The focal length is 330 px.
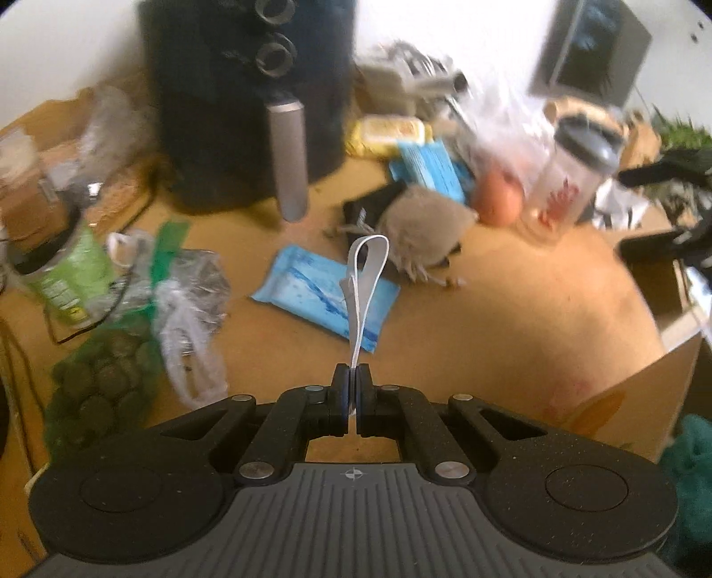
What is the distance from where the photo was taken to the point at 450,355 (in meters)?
0.29

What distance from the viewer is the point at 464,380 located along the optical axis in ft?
0.91

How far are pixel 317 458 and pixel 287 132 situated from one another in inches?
10.61

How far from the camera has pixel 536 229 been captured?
1.241 ft

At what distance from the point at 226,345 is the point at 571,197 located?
40.3 cm

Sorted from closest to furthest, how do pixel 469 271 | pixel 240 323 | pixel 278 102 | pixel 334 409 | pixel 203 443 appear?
pixel 203 443 < pixel 334 409 < pixel 278 102 < pixel 240 323 < pixel 469 271

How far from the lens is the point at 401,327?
0.30 m

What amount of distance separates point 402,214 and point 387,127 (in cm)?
19.7

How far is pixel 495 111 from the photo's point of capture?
43.1cm

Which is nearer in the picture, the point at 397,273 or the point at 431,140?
the point at 397,273

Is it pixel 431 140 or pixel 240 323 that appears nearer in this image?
pixel 240 323

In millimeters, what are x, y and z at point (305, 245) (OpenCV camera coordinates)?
(-51, -52, 348)

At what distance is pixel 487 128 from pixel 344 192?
24.0 centimetres

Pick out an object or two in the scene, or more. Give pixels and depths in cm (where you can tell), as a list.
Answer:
- worktop (512, 311): 32.8 cm
- white strap (366, 285)

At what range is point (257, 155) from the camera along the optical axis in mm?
313

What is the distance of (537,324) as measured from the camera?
322 mm

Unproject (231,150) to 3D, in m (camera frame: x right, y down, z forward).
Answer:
(-0.123, -0.145, 0.295)

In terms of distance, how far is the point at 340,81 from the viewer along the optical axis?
1.001 feet
